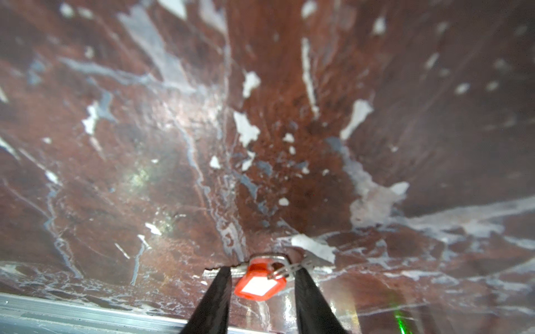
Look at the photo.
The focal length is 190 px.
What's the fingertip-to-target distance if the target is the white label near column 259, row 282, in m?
0.008 metres.
